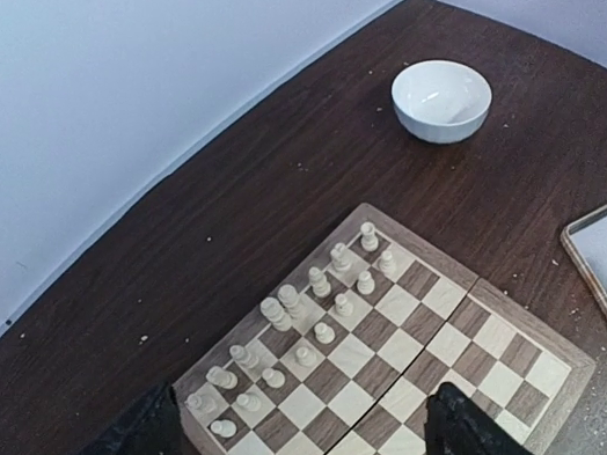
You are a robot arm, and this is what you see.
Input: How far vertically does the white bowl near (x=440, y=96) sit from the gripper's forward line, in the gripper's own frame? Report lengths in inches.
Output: 0.8 up
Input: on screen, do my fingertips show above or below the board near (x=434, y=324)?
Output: Below.
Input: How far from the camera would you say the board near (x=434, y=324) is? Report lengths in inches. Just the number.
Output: 12.4
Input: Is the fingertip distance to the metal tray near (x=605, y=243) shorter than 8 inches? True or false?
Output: False.
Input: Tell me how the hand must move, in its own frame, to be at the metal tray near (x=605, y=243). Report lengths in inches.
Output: 12.9 right, 3.6 down, 8.9 forward
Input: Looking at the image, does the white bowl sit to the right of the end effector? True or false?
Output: True.
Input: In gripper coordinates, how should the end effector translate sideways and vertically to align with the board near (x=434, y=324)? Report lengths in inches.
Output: 4.5 right, 5.5 down
